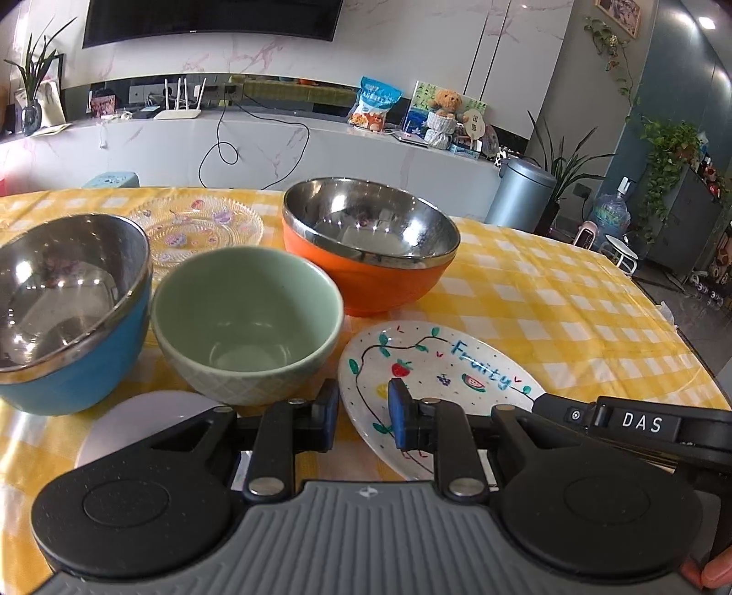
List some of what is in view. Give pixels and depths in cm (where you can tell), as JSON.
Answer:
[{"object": "plain white plate", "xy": [133, 421], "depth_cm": 13.6}, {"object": "yellow checked tablecloth", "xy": [549, 293], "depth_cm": 36.4}, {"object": "blue steel-lined bowl", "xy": [69, 316]}, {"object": "orange steel-lined bowl", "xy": [371, 247]}, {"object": "clear patterned glass plate", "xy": [197, 229]}, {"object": "pale green ceramic bowl", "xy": [247, 321], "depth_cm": 19.9}]

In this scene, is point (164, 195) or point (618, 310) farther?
point (618, 310)

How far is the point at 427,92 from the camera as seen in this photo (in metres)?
1.369

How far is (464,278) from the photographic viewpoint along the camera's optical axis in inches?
13.31

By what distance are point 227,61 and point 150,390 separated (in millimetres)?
1572

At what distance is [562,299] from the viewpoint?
0.360 metres

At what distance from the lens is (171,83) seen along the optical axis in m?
1.106

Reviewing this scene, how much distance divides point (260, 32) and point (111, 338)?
148.0 cm

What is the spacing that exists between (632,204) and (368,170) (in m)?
2.065

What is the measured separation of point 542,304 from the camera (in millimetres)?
338

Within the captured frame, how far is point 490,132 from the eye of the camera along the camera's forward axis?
1.526 meters

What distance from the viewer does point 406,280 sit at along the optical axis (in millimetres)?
201

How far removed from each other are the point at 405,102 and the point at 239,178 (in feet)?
2.786

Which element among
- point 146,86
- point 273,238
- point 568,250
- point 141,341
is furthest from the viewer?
point 146,86

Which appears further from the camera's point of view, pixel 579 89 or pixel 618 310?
pixel 579 89

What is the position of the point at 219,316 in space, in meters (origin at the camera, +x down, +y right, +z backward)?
(0.007, -0.087, -0.190)

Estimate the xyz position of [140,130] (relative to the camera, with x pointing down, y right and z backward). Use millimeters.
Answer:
(-717, -926, -1031)

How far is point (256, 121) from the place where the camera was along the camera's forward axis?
3.771 ft
